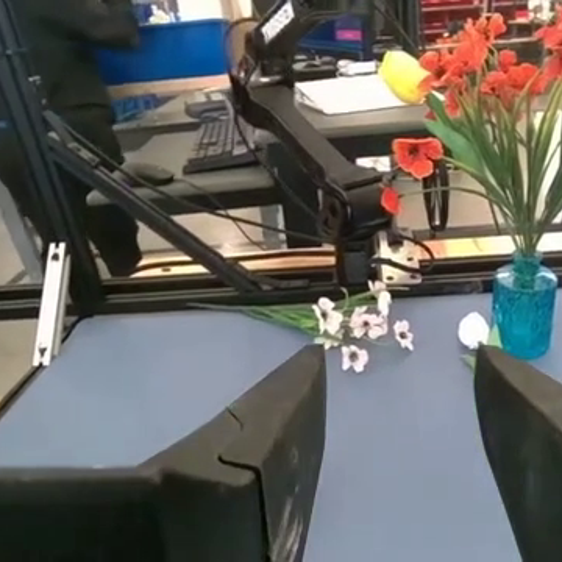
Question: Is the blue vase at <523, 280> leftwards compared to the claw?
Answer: No.

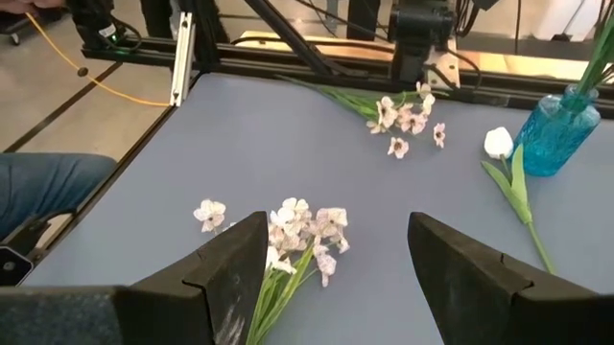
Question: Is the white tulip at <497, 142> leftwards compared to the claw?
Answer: No.

